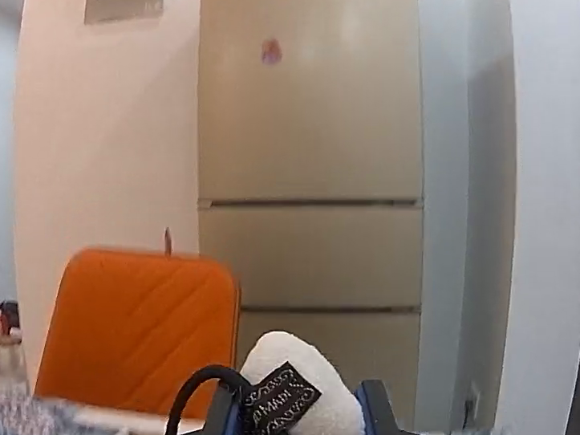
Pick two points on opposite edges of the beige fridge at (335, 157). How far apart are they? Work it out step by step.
Physical size ~ 50.8 cm
Edges: (199, 158), (421, 157)
Apparent size = sqrt((421 - 199)**2 + (158 - 157)**2) = 222 px
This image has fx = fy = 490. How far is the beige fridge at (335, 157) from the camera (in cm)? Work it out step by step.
Distance from the camera = focal length * physical size / apparent size = 490 * 50.8 / 222 = 112.1 cm
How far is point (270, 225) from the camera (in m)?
1.12
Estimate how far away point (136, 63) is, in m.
1.57
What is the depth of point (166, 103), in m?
1.59
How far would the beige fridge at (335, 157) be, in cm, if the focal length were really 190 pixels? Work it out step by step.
Distance from the camera = focal length * physical size / apparent size = 190 * 50.8 / 222 = 43.5 cm
